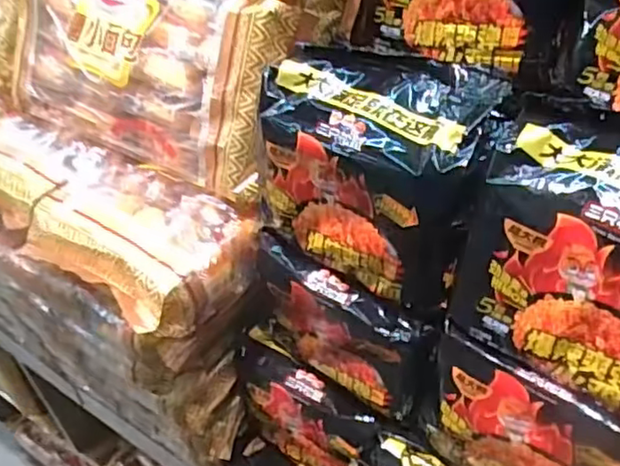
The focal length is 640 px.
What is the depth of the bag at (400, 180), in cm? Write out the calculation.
Opposite edges: (446, 62), (375, 295)
Physical size ≈ 21.0 cm
Size in pixels = √((446 − 375)² + (295 − 62)²) = 244 px
Depth = focal length × physical size / size in pixels = 640 × 21.0 / 244 = 55.1 cm
